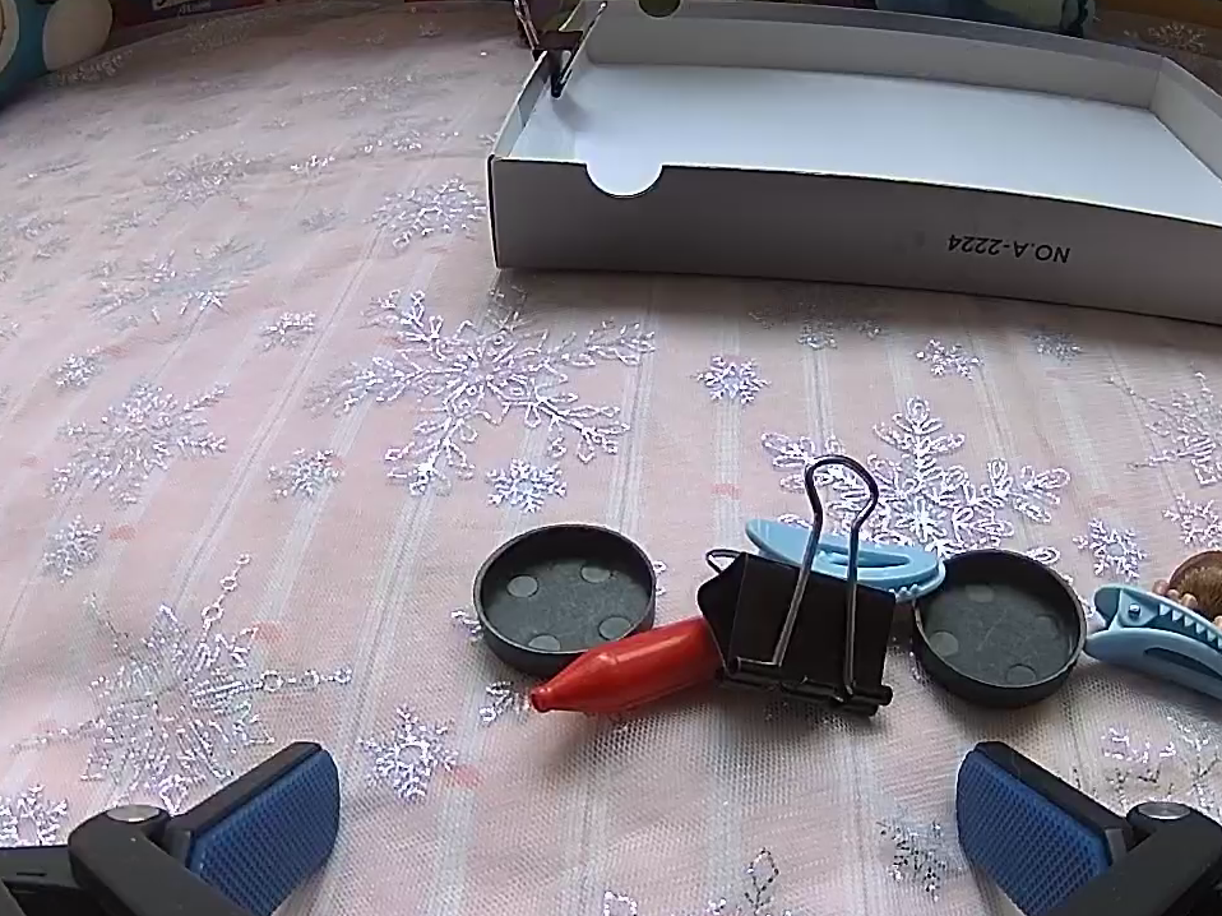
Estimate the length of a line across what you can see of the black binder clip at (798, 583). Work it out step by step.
True span ≈ 2.8 cm
Edge pixels: (708, 581), (869, 586)
Span in the image = sqrt((869 - 708)^2 + (586 - 581)^2) = 161 px
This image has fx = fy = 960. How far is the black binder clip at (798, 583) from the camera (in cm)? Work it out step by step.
Distance from the camera = focal length * true span / span in the image = 960 * 2.8 / 161 = 16.7 cm
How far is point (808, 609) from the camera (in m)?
0.158
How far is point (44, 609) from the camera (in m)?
0.175
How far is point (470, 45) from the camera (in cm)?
44.6
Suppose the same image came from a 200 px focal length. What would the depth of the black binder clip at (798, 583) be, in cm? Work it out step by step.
Distance from the camera = focal length * true span / span in the image = 200 * 2.8 / 161 = 3.5 cm
